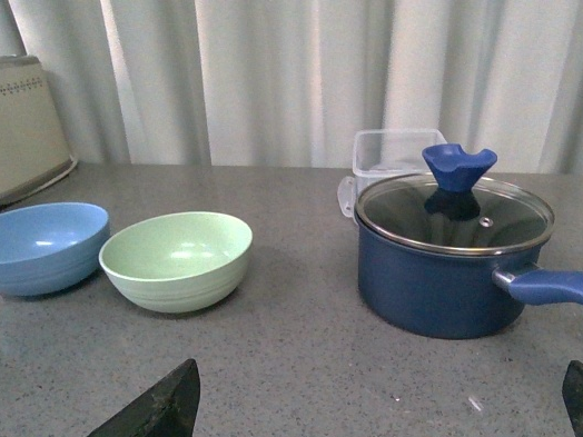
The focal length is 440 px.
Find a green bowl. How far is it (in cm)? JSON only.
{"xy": [177, 259], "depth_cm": 45.8}
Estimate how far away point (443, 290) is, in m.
0.34
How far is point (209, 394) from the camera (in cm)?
32.0
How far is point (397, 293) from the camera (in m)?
0.36
